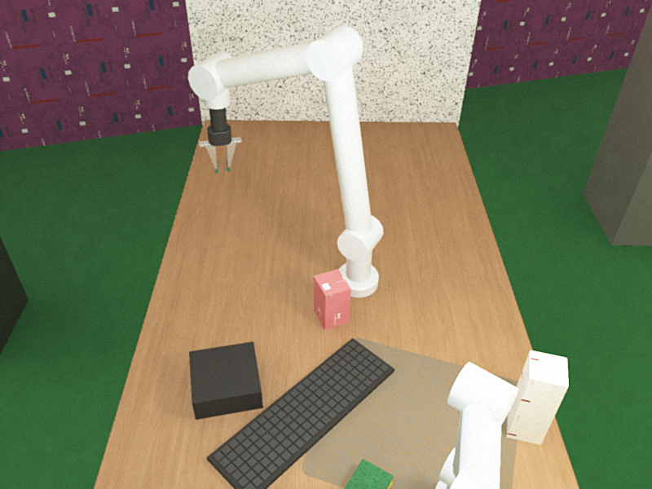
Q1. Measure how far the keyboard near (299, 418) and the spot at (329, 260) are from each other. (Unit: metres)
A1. 0.52 m.

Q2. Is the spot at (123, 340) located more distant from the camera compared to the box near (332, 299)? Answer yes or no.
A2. Yes.

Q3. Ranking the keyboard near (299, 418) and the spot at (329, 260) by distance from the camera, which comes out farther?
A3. The spot at (329, 260).

